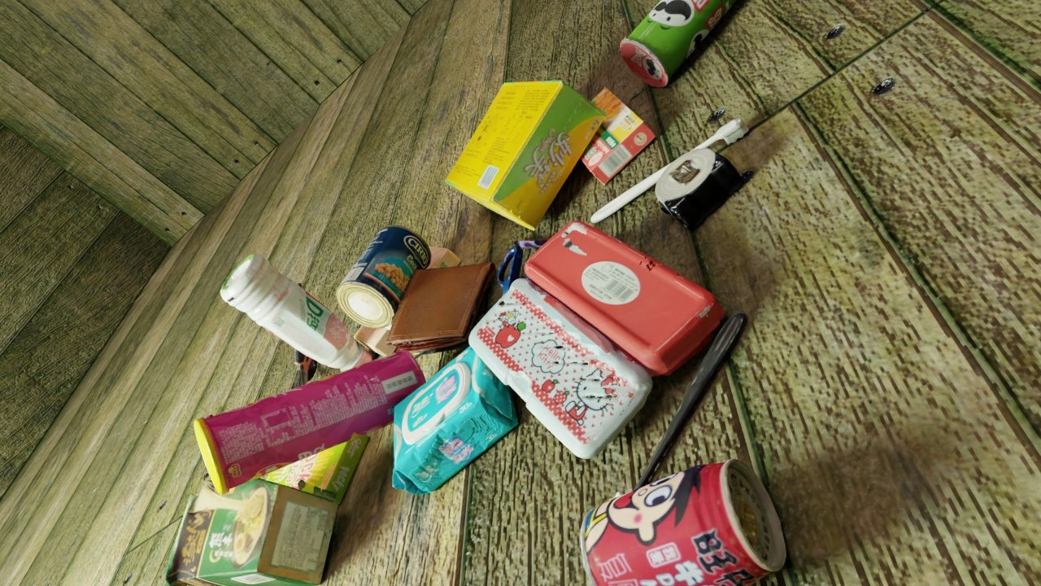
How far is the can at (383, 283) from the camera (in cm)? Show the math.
Opposite edges: (412, 231), (354, 321)
Real size parallel to the image plane ≈ 12.8 cm
Size in pixels = √((412 − 354)² + (321 − 231)²) = 107 px
Focal length ≈ 750 px
Depth = focal length × real size / size in pixels = 750 × 12.8 / 107 = 89.7 cm
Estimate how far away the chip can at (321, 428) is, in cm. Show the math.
Opposite edges: (202, 456), (424, 381)
Real size parallel to the image plane ≈ 22.7 cm
Size in pixels = √((424 − 202)² + (456 − 381)²) = 234 px
Depth = focal length × real size / size in pixels = 750 × 22.7 / 234 = 72.8 cm
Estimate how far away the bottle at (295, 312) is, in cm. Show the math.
Opposite edges: (233, 269), (359, 365)
Real size parallel to the image plane ≈ 19.4 cm
Size in pixels = √((359 − 233)² + (365 − 269)²) = 158 px
Depth = focal length × real size / size in pixels = 750 × 19.4 / 158 = 92.1 cm
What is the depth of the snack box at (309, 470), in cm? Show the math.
Opposite edges: (263, 480), (368, 435)
Real size parallel to the image plane ≈ 12.8 cm
Size in pixels = √((368 − 263)² + (480 − 435)²) = 114 px
Depth = focal length × real size / size in pixels = 750 × 12.8 / 114 = 84.2 cm
